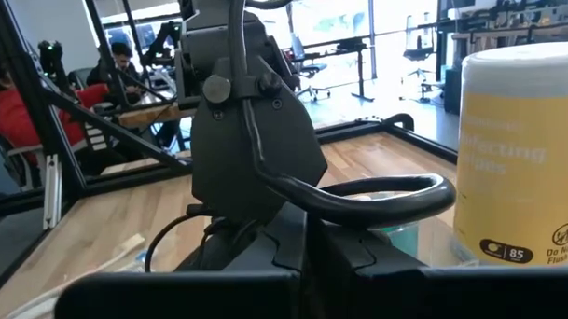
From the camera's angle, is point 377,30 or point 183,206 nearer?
point 183,206

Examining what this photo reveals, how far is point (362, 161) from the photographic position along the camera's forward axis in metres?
0.61

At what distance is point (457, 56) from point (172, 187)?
13.067 ft

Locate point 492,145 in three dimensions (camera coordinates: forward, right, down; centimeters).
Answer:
(25.9, 18.0, -1.2)

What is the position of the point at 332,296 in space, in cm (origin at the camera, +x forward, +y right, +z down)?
(7.7, 1.2, 3.5)

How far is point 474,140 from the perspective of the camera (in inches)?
10.79

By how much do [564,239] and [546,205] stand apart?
1.71 inches

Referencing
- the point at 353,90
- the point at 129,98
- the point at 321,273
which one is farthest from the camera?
the point at 353,90

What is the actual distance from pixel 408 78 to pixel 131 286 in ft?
16.06

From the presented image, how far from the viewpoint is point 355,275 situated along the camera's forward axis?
6.0 centimetres

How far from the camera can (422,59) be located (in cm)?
420.9

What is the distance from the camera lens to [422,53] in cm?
416.7

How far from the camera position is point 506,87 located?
0.24m

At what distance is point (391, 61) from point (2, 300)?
5.04 m

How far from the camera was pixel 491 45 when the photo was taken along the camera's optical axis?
3.30 meters

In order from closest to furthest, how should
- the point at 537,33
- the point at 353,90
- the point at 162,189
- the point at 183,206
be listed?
the point at 183,206 < the point at 162,189 < the point at 537,33 < the point at 353,90

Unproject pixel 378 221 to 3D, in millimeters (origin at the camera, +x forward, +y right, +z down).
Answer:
(79, 25, 16)

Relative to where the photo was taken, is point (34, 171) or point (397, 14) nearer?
point (34, 171)

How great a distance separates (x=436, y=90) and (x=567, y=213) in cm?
419.6

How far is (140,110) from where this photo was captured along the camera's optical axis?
1.63 metres

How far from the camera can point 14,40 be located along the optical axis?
52.3 centimetres

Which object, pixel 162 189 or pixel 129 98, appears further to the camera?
pixel 129 98

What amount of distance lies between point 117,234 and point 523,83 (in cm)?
55.4
